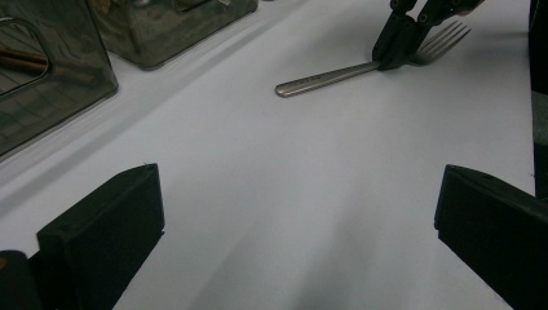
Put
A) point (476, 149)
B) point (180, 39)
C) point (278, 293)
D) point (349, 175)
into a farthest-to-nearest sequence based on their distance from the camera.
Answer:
1. point (180, 39)
2. point (476, 149)
3. point (349, 175)
4. point (278, 293)

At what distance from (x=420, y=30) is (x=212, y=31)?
17.0cm

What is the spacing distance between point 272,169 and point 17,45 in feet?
0.716

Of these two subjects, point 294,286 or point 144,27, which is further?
point 144,27

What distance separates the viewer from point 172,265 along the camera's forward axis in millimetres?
127

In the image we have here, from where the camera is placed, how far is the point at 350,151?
181 millimetres

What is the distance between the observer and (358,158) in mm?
179

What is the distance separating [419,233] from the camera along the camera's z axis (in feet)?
0.491

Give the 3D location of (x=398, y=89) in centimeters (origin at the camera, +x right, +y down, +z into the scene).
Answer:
(10.2, -5.4, 22.8)

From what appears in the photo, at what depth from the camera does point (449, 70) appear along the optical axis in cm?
25.5

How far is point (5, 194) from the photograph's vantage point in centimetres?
14.1

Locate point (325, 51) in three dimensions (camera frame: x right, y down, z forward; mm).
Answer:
(46, -95, 255)

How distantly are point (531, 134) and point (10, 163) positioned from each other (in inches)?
13.49

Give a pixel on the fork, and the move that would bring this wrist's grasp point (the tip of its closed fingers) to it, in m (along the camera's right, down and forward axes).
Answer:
(362, 67), offset (0.065, -0.082, 0.123)

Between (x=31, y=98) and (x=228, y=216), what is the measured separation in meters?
0.122

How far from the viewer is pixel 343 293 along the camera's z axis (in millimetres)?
127

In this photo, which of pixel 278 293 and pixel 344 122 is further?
pixel 344 122

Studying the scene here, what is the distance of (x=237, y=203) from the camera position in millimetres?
150
